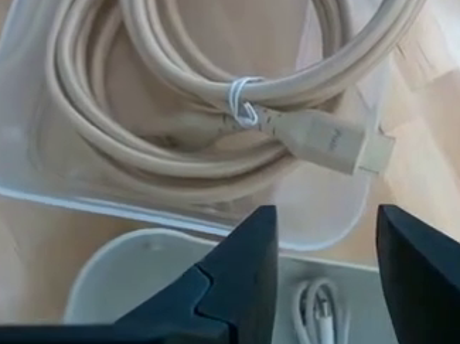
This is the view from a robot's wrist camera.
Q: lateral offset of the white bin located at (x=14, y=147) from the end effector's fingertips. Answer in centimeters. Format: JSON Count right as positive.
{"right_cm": -13.5}
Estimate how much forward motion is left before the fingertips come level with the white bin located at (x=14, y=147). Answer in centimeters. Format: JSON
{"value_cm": 9.7}
